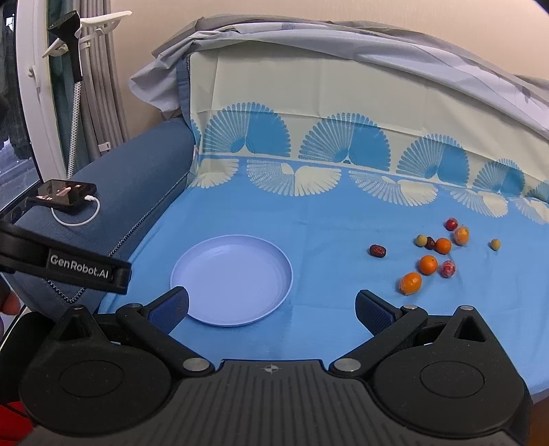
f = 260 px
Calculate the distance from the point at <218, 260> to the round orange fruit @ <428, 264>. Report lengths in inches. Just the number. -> 15.5
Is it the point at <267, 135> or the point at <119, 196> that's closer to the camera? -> point at <119, 196>
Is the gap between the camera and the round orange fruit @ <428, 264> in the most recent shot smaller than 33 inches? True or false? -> true
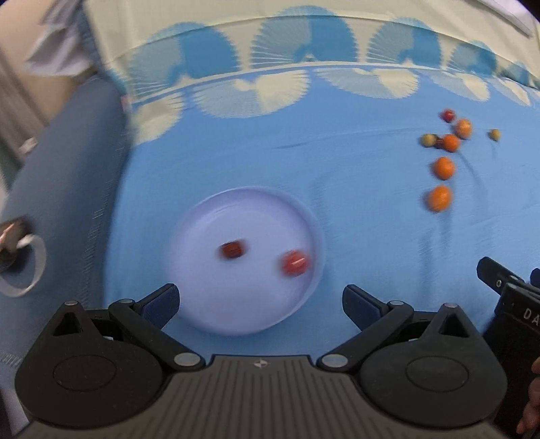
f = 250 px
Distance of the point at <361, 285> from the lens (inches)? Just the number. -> 11.1
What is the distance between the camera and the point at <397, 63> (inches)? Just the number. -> 20.5
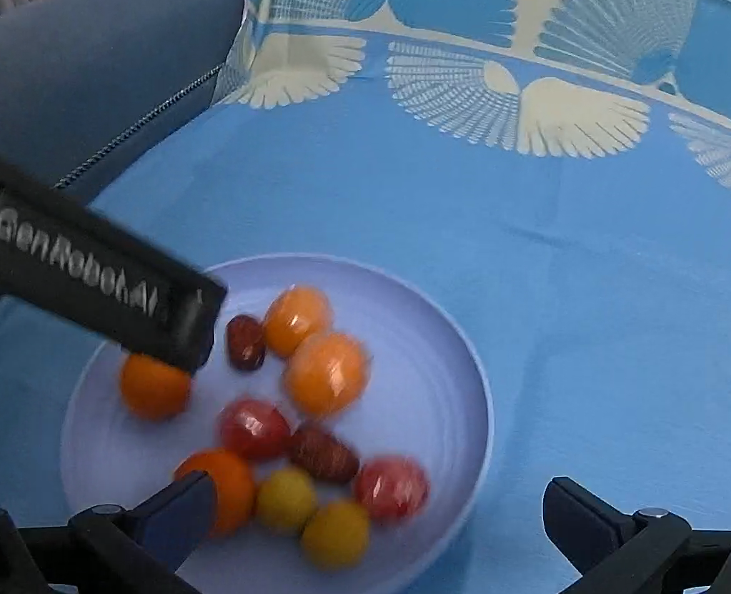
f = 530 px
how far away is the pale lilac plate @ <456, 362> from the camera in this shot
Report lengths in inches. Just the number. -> 10.1
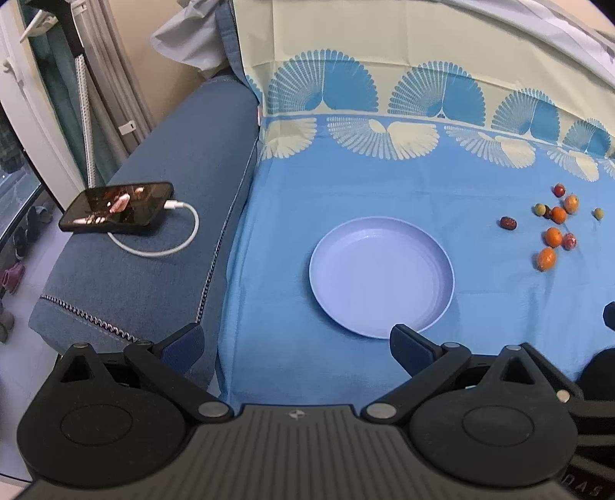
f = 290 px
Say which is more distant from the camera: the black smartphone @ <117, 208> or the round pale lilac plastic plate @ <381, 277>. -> round pale lilac plastic plate
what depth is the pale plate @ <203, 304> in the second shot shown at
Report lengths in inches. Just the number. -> 11.8
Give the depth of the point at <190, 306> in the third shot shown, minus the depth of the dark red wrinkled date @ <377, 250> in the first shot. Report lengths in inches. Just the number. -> -14.2
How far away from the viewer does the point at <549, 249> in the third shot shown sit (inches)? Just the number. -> 13.7
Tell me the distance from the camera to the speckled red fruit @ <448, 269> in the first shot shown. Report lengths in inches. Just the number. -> 15.6
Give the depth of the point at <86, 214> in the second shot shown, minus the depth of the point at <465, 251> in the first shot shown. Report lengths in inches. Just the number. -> -4.8
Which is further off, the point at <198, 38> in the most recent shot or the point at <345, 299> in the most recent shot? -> point at <198, 38> in the most recent shot
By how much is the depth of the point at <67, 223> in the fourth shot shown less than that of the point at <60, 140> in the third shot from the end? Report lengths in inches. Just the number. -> 2.3
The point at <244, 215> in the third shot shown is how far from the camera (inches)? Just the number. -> 15.0
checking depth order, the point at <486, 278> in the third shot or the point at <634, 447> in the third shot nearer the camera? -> point at <634, 447> in the third shot
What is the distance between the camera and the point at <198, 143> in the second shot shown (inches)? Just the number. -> 18.5
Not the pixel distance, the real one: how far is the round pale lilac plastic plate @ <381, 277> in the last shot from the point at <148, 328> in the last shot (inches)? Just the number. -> 12.0
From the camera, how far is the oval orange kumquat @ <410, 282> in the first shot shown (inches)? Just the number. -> 14.9
